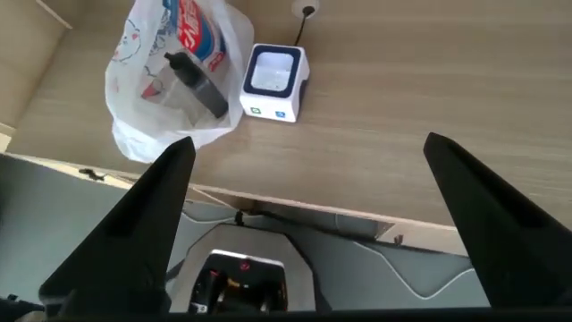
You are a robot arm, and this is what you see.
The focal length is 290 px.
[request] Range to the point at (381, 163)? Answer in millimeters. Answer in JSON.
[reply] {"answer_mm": 462}
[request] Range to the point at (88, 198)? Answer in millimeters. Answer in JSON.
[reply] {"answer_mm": 1398}
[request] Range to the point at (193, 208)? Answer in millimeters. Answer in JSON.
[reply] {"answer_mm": 1257}
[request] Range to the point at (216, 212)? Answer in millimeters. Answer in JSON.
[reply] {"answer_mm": 1235}
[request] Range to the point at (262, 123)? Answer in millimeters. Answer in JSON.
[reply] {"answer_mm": 519}
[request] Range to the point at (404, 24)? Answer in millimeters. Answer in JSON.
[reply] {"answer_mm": 540}
